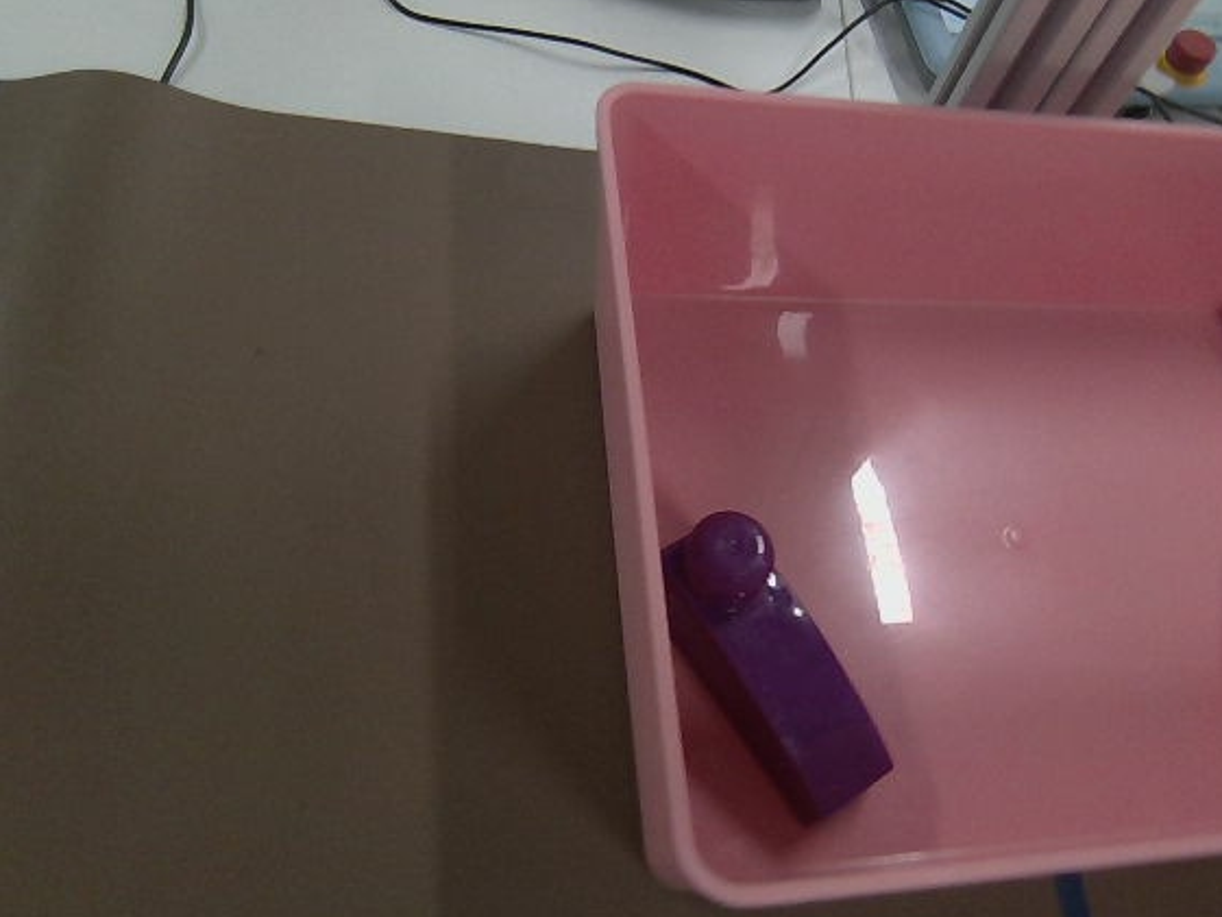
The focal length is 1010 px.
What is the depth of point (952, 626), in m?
0.36
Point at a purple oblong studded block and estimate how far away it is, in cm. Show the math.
Position in the image: (748, 637)
Opposite edges: (689, 534), (843, 805)
Size in the image = √((843 − 689)² + (805 − 534)²) = 312 px
Physical size ≈ 9.5 cm
Depth = focal length × physical size ÷ size in the image = 1010 × 9.5 ÷ 312 = 30.8 cm
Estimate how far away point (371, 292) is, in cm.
38.2
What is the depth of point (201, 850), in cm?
29.0
